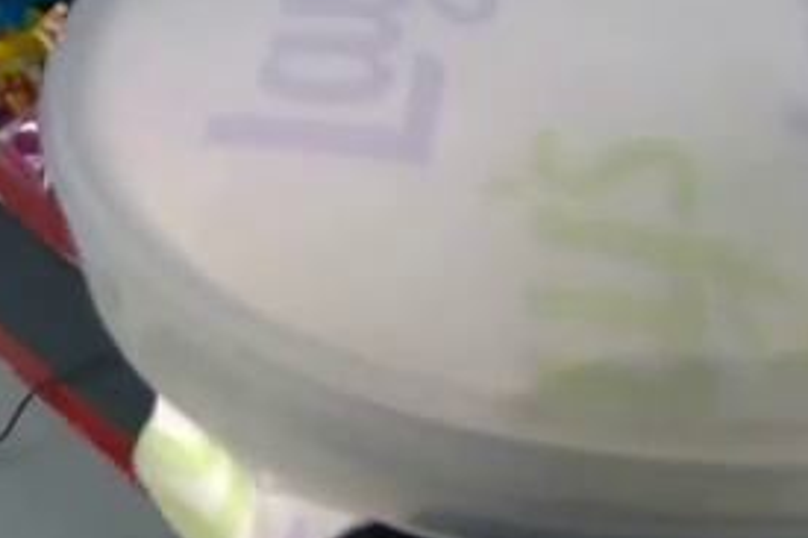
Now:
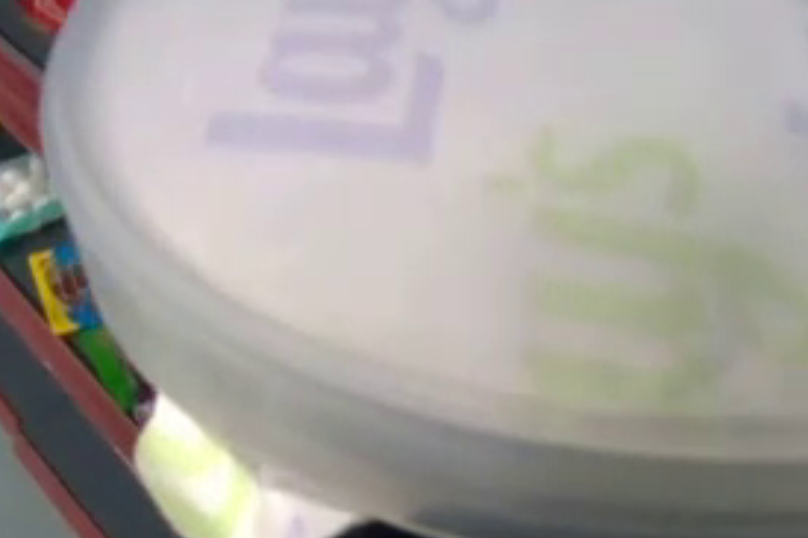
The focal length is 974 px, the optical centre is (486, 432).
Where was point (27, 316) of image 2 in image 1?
out of view
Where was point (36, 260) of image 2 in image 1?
out of view
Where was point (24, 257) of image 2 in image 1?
out of view
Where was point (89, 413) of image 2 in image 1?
out of view
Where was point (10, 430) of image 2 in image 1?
out of view
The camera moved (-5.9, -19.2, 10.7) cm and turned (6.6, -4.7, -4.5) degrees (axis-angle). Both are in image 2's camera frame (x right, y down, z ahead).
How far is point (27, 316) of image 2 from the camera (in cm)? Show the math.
Match in image 1: out of view, so can't triangulate
Depth by eye ≈ 100.9 cm
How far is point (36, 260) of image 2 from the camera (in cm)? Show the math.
Match in image 1: out of view, so can't triangulate
Depth by eye ≈ 100.5 cm
